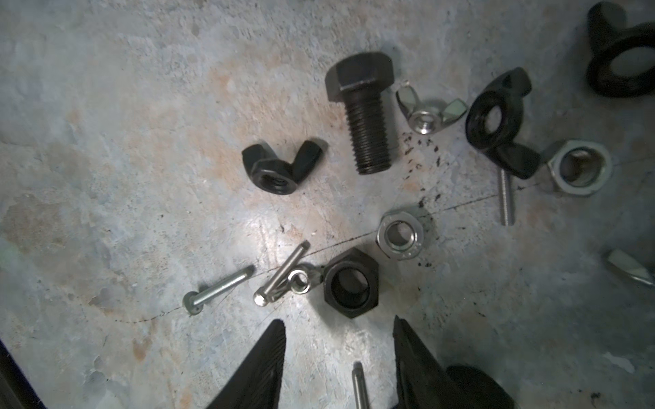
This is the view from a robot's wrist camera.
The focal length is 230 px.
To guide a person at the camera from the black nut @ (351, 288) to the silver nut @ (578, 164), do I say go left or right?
Right

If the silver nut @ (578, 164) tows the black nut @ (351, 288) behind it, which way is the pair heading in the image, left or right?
Right

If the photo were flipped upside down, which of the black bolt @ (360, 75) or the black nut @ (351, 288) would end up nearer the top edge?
The black nut

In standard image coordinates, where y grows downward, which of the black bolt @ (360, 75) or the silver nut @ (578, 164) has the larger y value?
The silver nut

